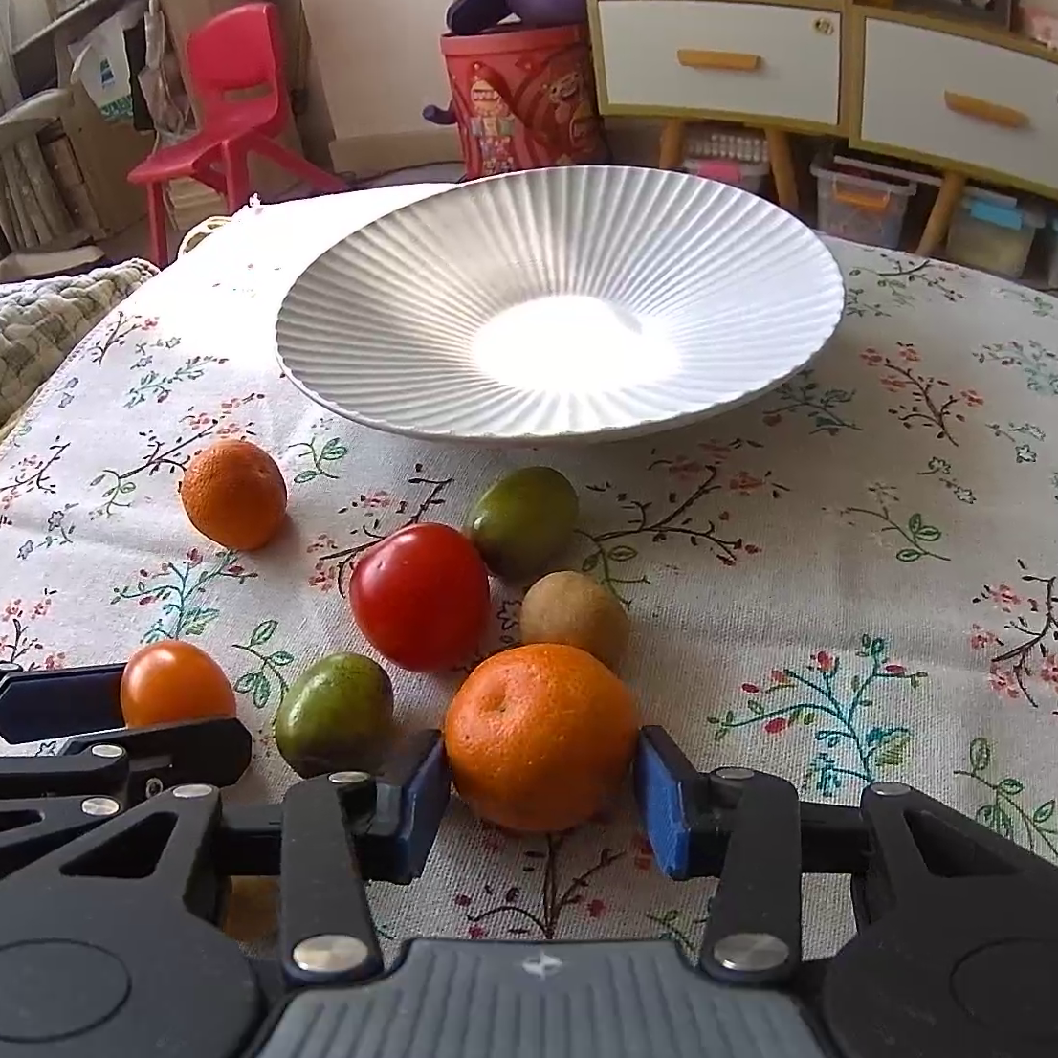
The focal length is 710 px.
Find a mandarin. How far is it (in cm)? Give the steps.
Location: (540, 736)
Edge pixels: (513, 648), (573, 828)
Span in pixels = sqrt((573 - 513)^2 + (828 - 648)^2) = 190 px
True span ≈ 3.9 cm
Depth = focal length * true span / span in pixels = 710 * 3.9 / 190 = 14.6 cm
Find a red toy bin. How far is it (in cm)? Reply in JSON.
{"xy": [521, 101], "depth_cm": 97.6}
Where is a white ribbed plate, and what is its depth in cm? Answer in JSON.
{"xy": [392, 311], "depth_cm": 27.0}
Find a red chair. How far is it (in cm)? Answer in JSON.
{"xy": [224, 91], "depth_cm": 108.5}
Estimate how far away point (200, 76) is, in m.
1.06
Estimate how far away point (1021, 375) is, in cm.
24.8
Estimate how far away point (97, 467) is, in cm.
26.4
